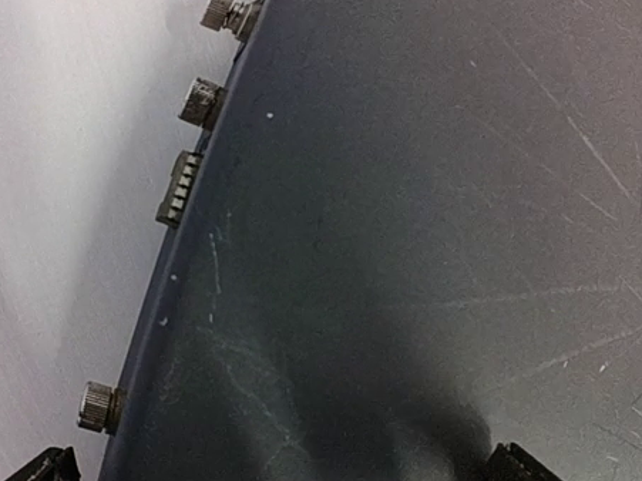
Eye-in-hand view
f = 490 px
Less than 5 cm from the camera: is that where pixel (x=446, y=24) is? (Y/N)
N
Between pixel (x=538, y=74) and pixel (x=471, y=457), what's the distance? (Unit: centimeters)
Looks like 9.3 cm.
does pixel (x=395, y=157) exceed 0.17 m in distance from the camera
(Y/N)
N
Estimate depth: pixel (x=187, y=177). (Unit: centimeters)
The camera is 9.5 cm from pixel (x=187, y=177).
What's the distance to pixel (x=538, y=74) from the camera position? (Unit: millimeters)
111 mm or so.
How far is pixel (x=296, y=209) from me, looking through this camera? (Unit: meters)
That's 0.081 m.
